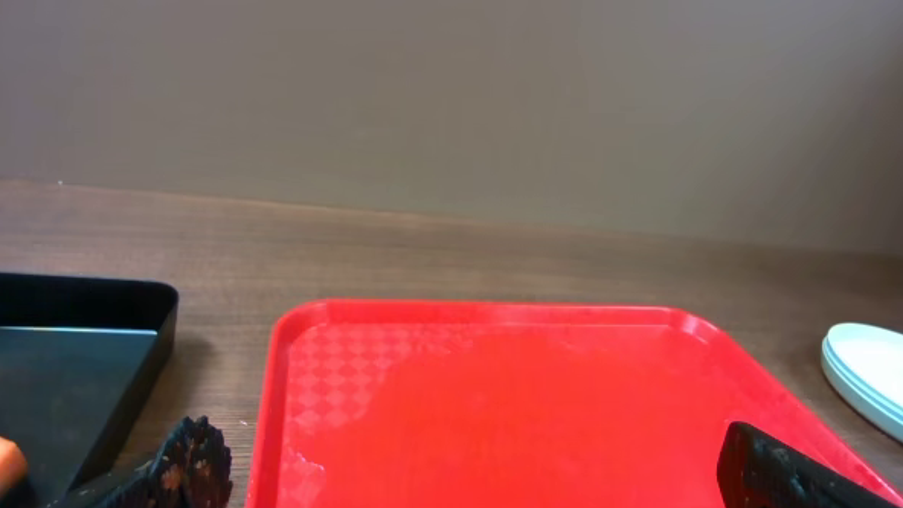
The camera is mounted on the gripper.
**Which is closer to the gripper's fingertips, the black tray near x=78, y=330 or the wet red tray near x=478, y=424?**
wet red tray

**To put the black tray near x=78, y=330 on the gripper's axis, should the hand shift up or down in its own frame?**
down

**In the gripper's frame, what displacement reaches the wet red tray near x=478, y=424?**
right 0.3 cm, down 16.4 cm and forward 18.4 cm

